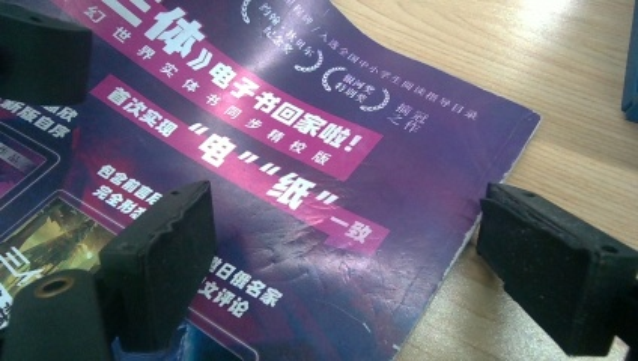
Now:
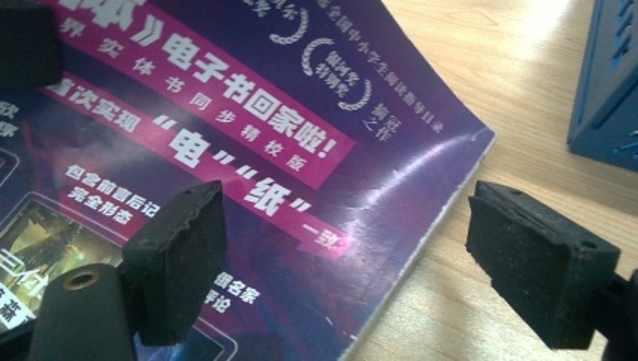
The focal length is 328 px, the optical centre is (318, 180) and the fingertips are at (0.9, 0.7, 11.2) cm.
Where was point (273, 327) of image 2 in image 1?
[300, 334]
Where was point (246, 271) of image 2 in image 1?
[266, 269]
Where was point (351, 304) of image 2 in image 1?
[391, 308]
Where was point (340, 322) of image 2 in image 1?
[380, 329]
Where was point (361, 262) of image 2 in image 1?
[400, 258]
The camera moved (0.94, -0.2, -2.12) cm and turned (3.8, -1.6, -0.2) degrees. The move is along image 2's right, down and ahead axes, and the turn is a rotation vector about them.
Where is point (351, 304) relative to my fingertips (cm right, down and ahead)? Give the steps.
Match in image 1: (391, 308)
Lens distortion: small
Without the rotation = (391, 308) rotated by (-3.8, 1.6, 0.2) degrees = (402, 335)
Shift in x = 402 - 351 = 51 px
Pixels from centre = 402 - 318 = 84 px
Depth = (focal length · move right - pixels from centre · move ahead) / shift = (328 · 0.94 - 84 · (-2.12)) / 51 = (308.32 - (-178.08)) / 51 = 486.4 / 51 = 9.5 cm
Right of the camera = (x - centre x) · depth / focal length = (351 - 318) · 9.5 / 328 = 1.0 cm
Down from the camera = (y - centre y) · depth / focal length = (304 - 180) · 9.5 / 328 = 3.6 cm
Offset = (right, down, depth) - fingertips = (1.0, 3.6, 9.5) - (0.9, 0.7, 11.2) = (0.1, 2.9, -1.7) cm
Between the fingers? no
